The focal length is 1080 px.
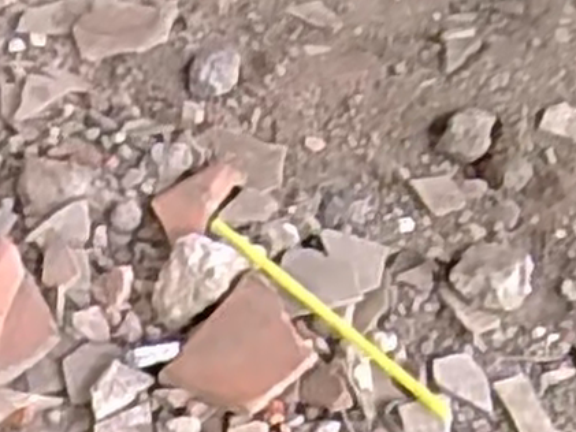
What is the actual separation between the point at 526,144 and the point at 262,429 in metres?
0.31

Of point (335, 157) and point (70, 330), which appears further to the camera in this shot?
point (335, 157)

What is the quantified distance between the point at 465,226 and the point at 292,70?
0.684 feet

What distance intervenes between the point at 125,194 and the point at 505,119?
0.29 m

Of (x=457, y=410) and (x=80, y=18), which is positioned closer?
(x=457, y=410)

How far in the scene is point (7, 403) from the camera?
2.164ft

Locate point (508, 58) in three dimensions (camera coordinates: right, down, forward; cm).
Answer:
(17.7, -12.7, 86.9)

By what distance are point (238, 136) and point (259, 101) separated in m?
0.04

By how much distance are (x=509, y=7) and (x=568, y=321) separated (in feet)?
1.13

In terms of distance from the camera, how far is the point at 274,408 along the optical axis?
2.085ft

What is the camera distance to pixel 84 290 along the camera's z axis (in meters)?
0.70

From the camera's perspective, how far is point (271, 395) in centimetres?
63.7

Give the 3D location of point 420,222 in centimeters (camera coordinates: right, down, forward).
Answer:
(9.1, 0.4, 74.2)

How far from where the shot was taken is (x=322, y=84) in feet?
2.75

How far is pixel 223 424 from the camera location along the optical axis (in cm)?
63.1

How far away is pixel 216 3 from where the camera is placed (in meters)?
0.95

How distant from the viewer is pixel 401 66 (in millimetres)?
858

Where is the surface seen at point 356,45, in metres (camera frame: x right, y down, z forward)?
(0.056, -0.141, 0.893)

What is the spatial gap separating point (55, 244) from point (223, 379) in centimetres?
16.7

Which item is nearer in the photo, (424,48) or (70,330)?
(70,330)

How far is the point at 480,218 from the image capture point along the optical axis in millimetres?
747

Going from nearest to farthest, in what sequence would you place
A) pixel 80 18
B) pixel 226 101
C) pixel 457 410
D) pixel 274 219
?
pixel 457 410 → pixel 274 219 → pixel 226 101 → pixel 80 18

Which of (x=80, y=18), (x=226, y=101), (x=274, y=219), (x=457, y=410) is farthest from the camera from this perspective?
(x=80, y=18)
